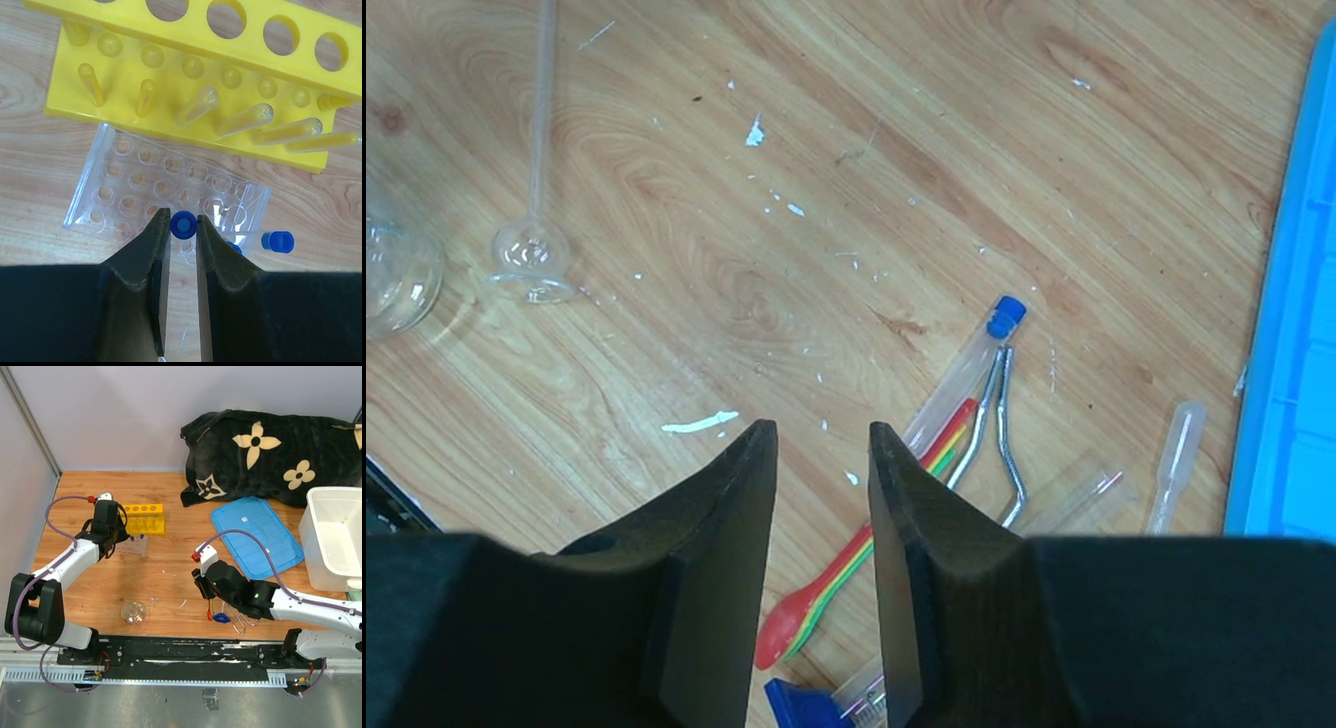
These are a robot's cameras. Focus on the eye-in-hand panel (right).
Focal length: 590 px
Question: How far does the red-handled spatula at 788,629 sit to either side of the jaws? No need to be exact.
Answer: About 18 mm to the left, I think.

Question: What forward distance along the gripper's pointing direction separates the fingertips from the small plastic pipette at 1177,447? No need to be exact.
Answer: 56 mm more.

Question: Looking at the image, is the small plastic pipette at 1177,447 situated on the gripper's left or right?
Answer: The answer is right.

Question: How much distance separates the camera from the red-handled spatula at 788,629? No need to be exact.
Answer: I'd say 241 mm.

